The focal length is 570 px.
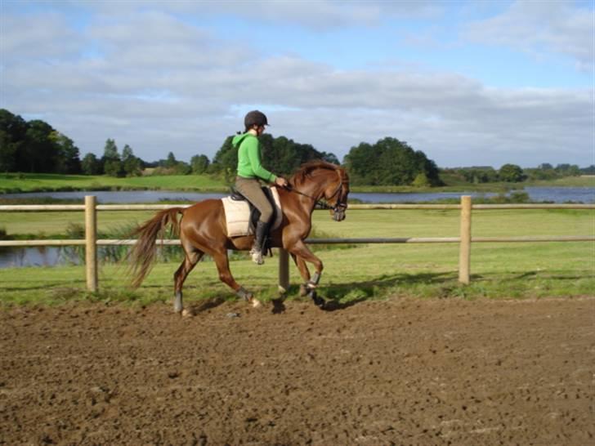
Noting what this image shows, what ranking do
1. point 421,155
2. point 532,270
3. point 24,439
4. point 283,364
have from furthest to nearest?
point 421,155, point 532,270, point 283,364, point 24,439

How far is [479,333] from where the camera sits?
657 cm

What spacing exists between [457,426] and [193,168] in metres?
55.1

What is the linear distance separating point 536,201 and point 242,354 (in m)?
22.0

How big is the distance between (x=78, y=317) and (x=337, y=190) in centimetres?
378

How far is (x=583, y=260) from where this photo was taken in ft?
41.5

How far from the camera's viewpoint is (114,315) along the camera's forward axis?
744 cm

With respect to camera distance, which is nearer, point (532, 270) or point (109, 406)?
point (109, 406)

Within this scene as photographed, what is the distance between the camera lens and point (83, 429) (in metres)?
3.91

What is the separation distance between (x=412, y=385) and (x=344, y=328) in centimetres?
197

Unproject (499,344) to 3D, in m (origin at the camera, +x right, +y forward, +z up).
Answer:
(2.17, 6.14, -1.30)

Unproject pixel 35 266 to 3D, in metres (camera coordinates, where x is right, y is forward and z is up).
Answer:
(-6.14, 13.41, -1.02)

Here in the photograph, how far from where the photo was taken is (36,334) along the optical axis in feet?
21.5

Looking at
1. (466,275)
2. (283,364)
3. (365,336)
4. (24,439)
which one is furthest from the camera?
(466,275)

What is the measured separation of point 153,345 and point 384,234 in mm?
11871

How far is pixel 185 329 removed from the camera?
22.3 feet

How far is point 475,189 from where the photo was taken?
38594 mm

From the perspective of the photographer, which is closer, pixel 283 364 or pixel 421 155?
pixel 283 364

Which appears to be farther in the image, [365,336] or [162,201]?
[162,201]

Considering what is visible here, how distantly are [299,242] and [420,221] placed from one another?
17179mm

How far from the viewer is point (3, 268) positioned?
40.5ft

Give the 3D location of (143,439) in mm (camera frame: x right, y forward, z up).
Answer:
(-1011, 3756, -1425)

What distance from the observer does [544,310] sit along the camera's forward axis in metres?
7.80
